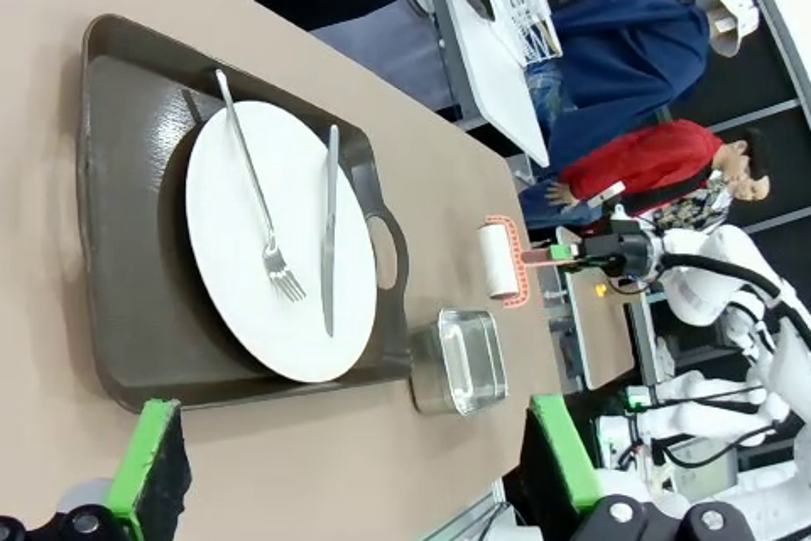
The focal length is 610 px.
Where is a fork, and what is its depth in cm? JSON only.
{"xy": [289, 288], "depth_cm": 52.6}
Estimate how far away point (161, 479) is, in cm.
12.1
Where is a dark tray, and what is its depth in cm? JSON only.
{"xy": [163, 342], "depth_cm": 41.0}
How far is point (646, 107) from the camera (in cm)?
174.1
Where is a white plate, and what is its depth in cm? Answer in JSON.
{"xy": [277, 330], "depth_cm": 50.1}
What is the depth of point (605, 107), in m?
1.795
